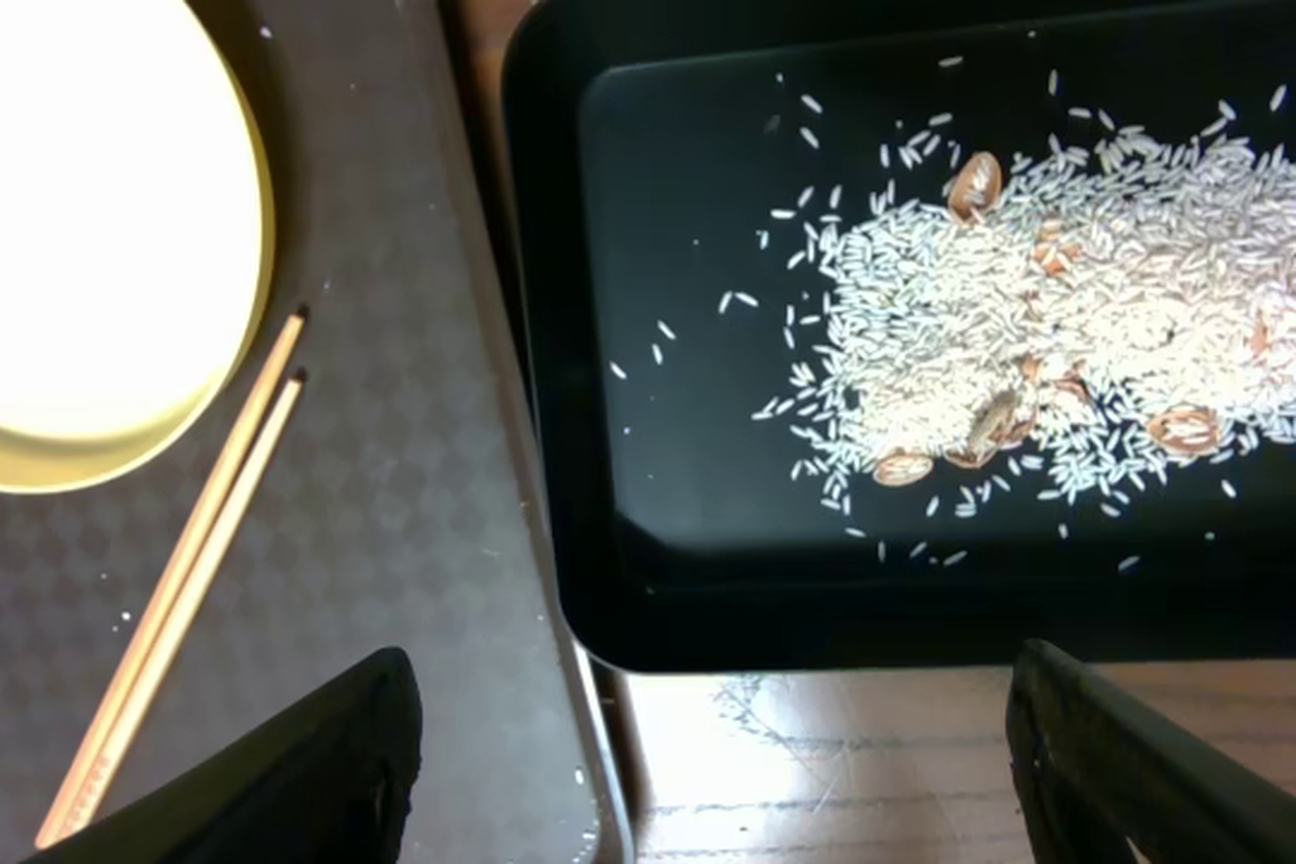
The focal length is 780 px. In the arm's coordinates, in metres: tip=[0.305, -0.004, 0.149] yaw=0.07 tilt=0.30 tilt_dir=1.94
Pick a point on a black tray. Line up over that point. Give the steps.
Black tray: at (718, 577)
Going straight down, the gripper lands at: (745, 468)
Offset right in the picture ~ -0.009 m
Offset up in the picture ~ -0.037 m
Picture right, in the arm's axes = (cos(yaw), sin(yaw)) = (cos(0.07), sin(0.07)) = (0.998, 0.070)
Picture up, in the arm's axes = (-sin(yaw), cos(yaw)) = (-0.070, 0.998)
Move = offset right * picture right + offset up * picture up = -0.009 * (0.998, 0.070) + (-0.037) * (-0.070, 0.998) = (-0.006, -0.038) m
Goal = tip + move = (0.305, -0.004) + (-0.006, -0.038) = (0.299, -0.042) m
Distance to move = sqrt((-0.006)**2 + (-0.038)**2) = 0.038 m
Lined up to begin with (within 0.02 m)? 0.038 >= 0.02, so no
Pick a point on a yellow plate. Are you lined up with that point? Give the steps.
Yellow plate: at (106, 200)
Going straight down, the gripper lands at: (745, 468)
Offset right in the picture ~ -0.212 m
Offset up in the picture ~ 0.085 m
Picture right, in the arm's axes = (cos(yaw), sin(yaw)) = (cos(0.07), sin(0.07)) = (0.998, 0.070)
Picture up, in the arm's axes = (-sin(yaw), cos(yaw)) = (-0.070, 0.998)
Move = offset right * picture right + offset up * picture up = -0.212 * (0.998, 0.070) + 0.085 * (-0.070, 0.998) = (-0.218, 0.070) m
Goal = tip + move = (0.305, -0.004) + (-0.218, 0.070) = (0.087, 0.066) m
Distance to move = sqrt((-0.218)**2 + 0.070**2) = 0.229 m
Lined up (within 0.02 m)? 0.229 >= 0.02, so no
